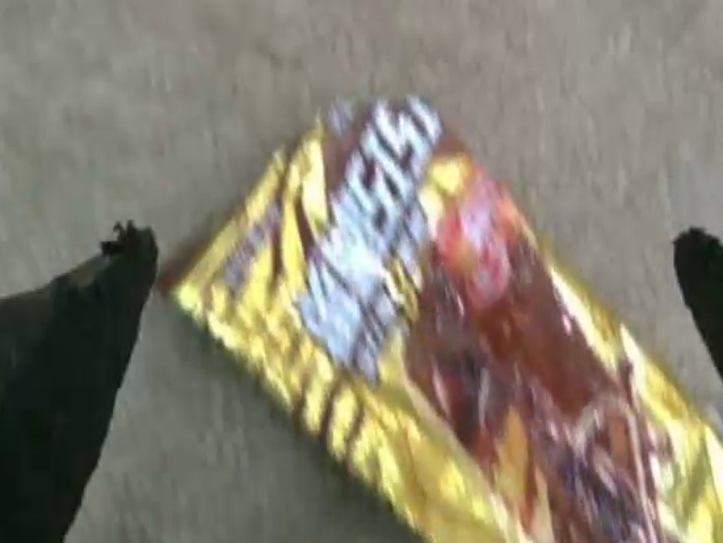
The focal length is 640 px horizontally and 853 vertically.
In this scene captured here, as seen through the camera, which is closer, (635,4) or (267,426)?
(267,426)

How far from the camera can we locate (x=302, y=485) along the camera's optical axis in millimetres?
141

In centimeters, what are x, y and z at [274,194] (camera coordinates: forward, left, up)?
(14.2, 1.9, 1.3)

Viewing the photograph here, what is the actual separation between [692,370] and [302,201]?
4.29 inches

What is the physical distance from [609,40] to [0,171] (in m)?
0.161

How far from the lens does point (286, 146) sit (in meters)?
0.155

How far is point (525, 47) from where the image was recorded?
176 millimetres

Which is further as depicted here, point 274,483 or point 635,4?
point 635,4

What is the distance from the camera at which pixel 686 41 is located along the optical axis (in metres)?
0.189

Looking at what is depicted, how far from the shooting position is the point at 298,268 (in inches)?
5.51

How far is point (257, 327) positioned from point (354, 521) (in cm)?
3.9

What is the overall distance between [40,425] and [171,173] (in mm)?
73

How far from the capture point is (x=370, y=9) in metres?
0.169

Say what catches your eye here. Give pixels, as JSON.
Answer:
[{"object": "gold-brown snack wrapper", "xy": [495, 384]}]

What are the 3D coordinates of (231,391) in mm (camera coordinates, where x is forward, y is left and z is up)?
(142, 29, -20)

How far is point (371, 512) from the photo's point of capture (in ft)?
0.470

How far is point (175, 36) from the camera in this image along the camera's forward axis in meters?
0.156
